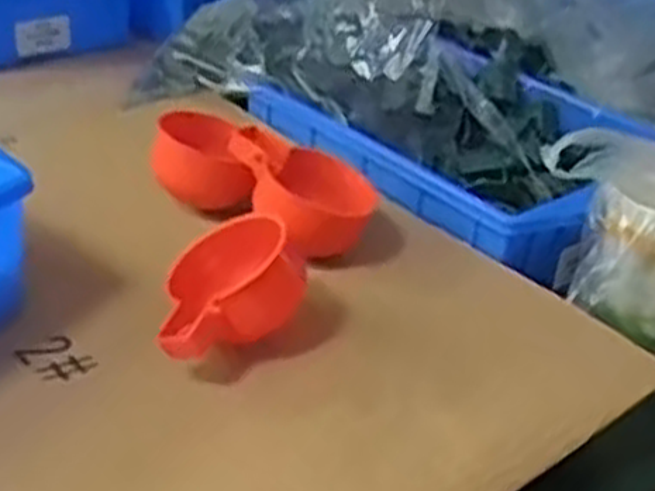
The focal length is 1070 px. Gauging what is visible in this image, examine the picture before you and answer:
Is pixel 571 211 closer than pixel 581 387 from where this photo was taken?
No

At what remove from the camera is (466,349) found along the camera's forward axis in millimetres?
494

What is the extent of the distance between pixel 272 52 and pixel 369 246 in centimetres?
17.5

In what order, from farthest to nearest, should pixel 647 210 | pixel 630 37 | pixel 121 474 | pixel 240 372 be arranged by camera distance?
pixel 630 37
pixel 647 210
pixel 240 372
pixel 121 474

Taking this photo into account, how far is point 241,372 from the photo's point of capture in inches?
18.94

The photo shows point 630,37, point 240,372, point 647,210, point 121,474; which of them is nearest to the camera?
point 121,474

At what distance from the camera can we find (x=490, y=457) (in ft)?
1.483

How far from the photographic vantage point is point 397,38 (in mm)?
605

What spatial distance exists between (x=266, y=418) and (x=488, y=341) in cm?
11.4

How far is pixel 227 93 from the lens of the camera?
0.705 m

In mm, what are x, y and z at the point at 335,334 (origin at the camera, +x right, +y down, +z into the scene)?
(4, 42, 508)

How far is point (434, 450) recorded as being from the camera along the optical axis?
0.449 meters

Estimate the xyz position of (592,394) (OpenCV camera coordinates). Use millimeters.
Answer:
(121, 68, 484)

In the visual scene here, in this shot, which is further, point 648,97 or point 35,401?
point 648,97

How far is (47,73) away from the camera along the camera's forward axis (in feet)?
2.953

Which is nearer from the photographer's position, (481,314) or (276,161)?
(481,314)

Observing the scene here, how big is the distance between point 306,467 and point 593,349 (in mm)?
163

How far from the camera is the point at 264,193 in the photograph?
542 mm

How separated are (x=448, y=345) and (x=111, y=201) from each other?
24.3 centimetres

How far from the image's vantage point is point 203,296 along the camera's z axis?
472 millimetres

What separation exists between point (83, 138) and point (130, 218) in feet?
0.558

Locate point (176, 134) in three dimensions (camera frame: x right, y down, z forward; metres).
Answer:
(-0.080, -0.059, 0.572)

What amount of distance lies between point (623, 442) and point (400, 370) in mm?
123
